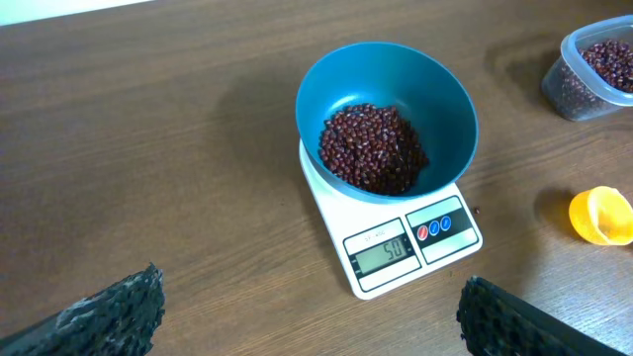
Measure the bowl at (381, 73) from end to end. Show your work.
Actual span ~ 16.5 cm
Opposite edges: (306, 147), (467, 93)
Span in the image = sqrt((467 - 306)**2 + (147 - 93)**2) = 170 px
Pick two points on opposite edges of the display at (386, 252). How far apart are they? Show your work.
Actual span ~ 5.0 cm
Opposite edges: (359, 264), (403, 245)
Span in the image = sqrt((403 - 359)**2 + (264 - 245)**2) = 48 px
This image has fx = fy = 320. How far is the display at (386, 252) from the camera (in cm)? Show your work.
Depth = focal length * actual span / span in the image = 320 * 5.0 / 48 = 33.3 cm
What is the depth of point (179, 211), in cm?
34.3
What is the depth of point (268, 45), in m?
0.451
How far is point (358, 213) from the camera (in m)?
0.334
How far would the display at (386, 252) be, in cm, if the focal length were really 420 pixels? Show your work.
Depth = focal length * actual span / span in the image = 420 * 5.0 / 48 = 43.8 cm
